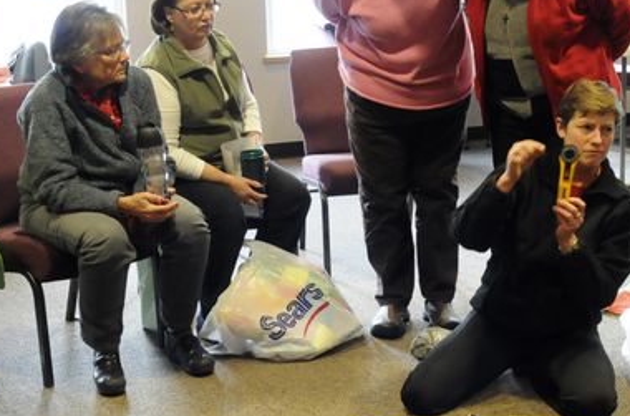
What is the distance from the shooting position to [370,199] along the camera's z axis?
341cm

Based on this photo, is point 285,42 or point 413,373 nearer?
point 413,373

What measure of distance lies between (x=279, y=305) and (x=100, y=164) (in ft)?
2.15

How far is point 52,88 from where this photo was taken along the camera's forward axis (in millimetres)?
3085

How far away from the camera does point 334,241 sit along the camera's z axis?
4712 millimetres

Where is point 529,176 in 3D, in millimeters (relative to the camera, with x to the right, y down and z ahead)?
(528, -78, 2840)

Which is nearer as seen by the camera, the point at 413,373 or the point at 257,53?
the point at 413,373

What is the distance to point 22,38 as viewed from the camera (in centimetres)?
631

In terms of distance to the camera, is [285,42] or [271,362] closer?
[271,362]

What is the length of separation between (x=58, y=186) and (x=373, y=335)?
42.0 inches

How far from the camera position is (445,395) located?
9.40 ft

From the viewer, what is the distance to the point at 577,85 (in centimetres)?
274

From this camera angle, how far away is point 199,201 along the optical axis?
332cm

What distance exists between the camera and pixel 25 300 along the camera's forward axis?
157 inches

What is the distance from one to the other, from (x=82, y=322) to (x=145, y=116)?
60 centimetres

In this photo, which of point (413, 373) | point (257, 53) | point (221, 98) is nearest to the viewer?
point (413, 373)

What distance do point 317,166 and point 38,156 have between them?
1.22 meters

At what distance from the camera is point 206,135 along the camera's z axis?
135 inches

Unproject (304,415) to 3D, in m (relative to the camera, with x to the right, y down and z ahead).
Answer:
(-0.03, 0.53, 2.92)

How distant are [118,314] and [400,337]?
88cm

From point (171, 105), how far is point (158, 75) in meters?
0.10

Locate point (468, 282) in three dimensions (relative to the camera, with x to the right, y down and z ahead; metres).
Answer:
(0.54, 0.26, 4.07)

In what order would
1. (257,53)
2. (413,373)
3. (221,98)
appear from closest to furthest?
(413,373) < (221,98) < (257,53)
